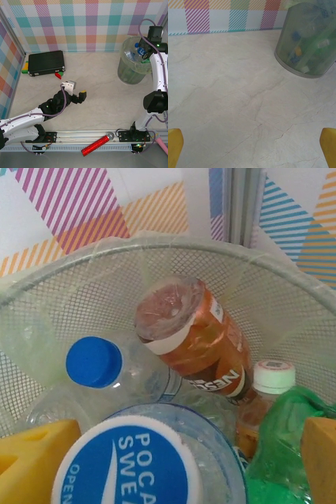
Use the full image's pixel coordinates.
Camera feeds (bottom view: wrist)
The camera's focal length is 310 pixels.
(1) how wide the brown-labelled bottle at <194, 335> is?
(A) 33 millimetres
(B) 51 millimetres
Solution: (B) 51 millimetres
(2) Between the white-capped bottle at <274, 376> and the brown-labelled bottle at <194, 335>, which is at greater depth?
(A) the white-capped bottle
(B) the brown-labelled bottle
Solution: (A) the white-capped bottle
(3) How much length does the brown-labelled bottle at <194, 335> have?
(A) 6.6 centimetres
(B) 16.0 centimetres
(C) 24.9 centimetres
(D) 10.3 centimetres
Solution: (D) 10.3 centimetres
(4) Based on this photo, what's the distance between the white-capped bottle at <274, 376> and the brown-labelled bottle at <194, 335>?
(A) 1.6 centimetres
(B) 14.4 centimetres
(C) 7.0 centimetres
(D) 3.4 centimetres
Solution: (C) 7.0 centimetres
